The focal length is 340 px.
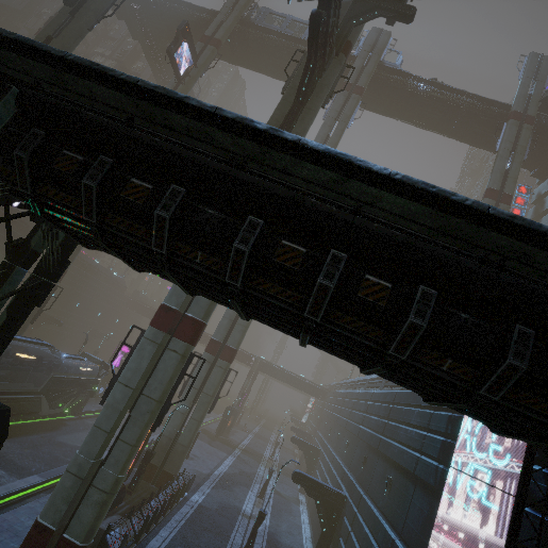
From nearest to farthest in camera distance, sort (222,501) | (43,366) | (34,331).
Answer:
(222,501), (43,366), (34,331)

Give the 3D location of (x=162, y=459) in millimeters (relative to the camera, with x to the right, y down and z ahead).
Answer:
(-7426, 12416, 22836)

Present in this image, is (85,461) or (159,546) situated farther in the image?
(159,546)

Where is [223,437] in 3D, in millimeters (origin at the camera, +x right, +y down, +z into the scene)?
(-6695, 22339, 46186)

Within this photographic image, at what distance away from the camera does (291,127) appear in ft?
58.0

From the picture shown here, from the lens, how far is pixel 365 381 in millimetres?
33048

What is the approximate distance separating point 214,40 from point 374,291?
3934cm

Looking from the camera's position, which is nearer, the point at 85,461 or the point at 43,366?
the point at 85,461

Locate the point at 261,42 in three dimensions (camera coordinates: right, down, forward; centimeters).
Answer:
(-130, -2548, 3805)

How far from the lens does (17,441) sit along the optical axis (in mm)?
22839

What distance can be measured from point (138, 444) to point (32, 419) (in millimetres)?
17117

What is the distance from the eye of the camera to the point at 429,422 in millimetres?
14190

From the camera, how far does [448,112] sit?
35.2 metres

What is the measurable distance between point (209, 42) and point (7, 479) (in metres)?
39.0

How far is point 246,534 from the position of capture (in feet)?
70.9

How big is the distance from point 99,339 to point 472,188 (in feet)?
274

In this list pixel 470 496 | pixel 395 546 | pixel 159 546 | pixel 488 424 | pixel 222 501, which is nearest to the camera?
pixel 488 424

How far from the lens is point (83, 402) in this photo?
30079mm

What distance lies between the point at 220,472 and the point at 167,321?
23164 millimetres

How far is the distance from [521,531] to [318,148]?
9.29 meters

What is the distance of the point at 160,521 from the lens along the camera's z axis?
61.2 feet

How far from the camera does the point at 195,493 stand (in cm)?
2441

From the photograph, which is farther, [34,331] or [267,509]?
[34,331]
